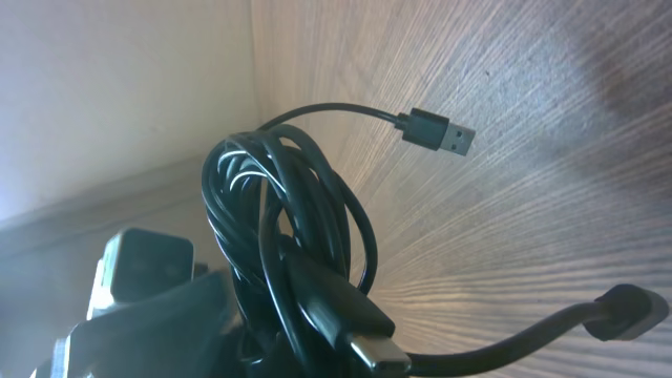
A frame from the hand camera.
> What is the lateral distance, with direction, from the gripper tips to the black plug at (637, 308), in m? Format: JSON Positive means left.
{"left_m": -0.121}
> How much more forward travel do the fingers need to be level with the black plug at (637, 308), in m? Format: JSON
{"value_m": 0.031}
